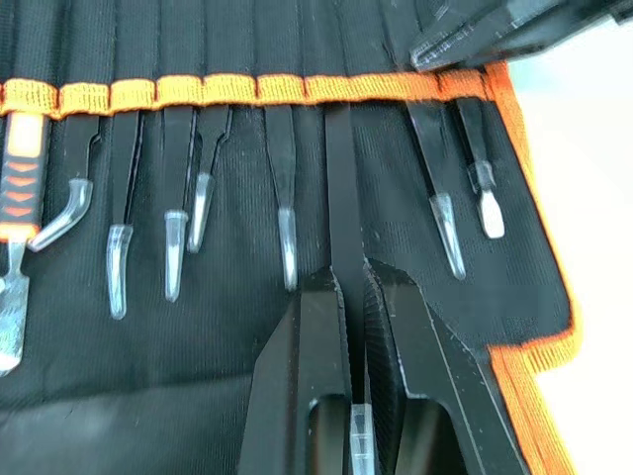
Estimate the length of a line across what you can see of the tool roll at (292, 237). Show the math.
True size ~ 14.8 cm
Edges: (58, 237), (550, 237)
Apparent size = 550 - 58 = 492 px
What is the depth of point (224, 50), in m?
0.127
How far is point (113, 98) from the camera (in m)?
0.117
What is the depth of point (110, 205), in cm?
11.1
